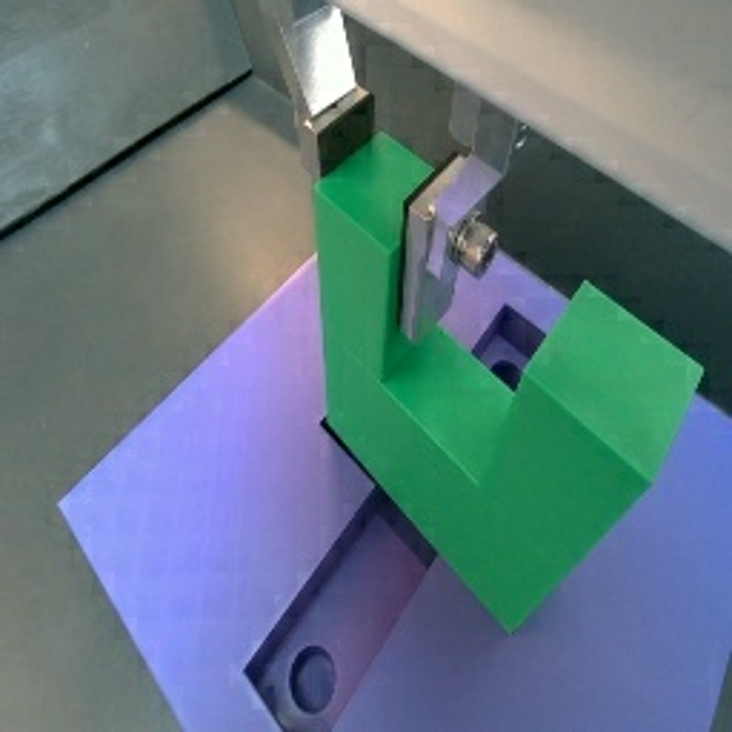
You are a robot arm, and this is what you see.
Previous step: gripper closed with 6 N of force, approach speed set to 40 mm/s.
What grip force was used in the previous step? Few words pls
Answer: 6 N
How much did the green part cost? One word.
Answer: Unknown
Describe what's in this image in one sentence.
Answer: A metal two-jaw gripper is at one upright arm of a green U-shaped block, above a purple board with a recessed slot, on a grey surface.
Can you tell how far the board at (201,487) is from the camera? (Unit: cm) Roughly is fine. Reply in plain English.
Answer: Maybe 19 centimetres.
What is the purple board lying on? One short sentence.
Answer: It is lying on a grey surface.
